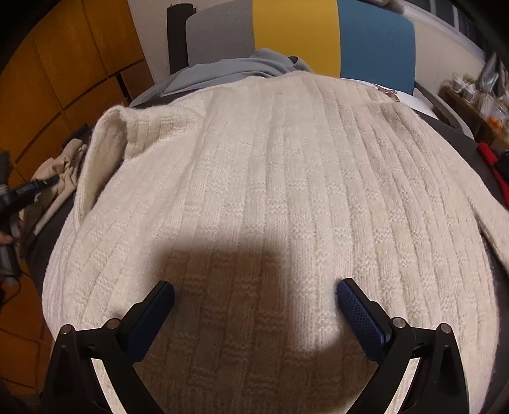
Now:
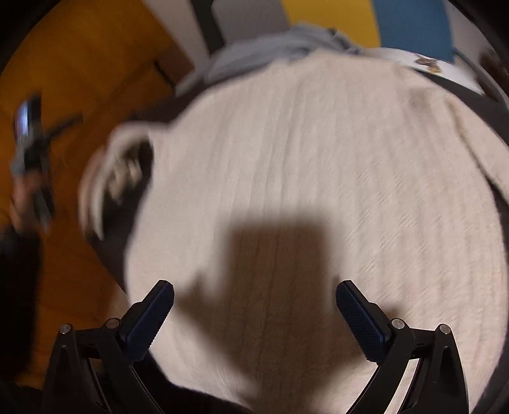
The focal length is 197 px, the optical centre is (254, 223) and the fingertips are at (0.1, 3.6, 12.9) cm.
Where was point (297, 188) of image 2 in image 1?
[283, 181]
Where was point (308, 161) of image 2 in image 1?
[292, 156]
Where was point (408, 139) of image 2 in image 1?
[387, 142]
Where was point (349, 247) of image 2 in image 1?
[343, 242]
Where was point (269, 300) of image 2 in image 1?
[258, 303]
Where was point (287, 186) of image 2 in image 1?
[272, 178]
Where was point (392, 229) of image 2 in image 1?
[382, 224]
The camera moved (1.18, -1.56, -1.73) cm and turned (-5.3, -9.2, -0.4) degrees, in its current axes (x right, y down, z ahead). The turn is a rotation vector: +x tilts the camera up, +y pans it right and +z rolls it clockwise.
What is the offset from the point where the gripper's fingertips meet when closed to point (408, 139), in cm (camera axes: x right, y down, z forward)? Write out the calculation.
Match in image 1: (387, 142)
Lens distortion: too large to triangulate
Depth ≈ 16.7 cm
Right of the camera ≈ 18.8 cm
Down from the camera ≈ -10.2 cm
Offset = (right, down, depth) − fingertips = (18.8, -10.2, 16.7) − (0.1, 3.6, 12.9) = (18.7, -13.8, 3.8) cm
If I closed now, would that point be between the fingertips? no
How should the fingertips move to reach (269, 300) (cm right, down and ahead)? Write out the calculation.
Match in image 1: (258, 303)
Lens distortion: small
Without the rotation = (258, 303) rotated by (5.3, 9.2, 0.4) degrees = (289, 284)
Parallax in x = 289 − 269 = 20 px
Pixels from centre = 289 − 254 = 35 px
Depth = (focal length × move right − pixels from centre × move ahead) / parallax = (197 × 1.18 − 35 × (-1.73)) / 20 = (232.46 − (-60.55)) / 20 = 293.01 / 20 = 14.7 cm
Right of the camera ≈ 1.2 cm
Down from the camera ≈ 6.0 cm
Offset = (right, down, depth) − fingertips = (1.2, 6.0, 14.7) − (0.1, 3.6, 12.9) = (1.1, 2.4, 1.8) cm
If I closed now, would that point be between the fingertips? no
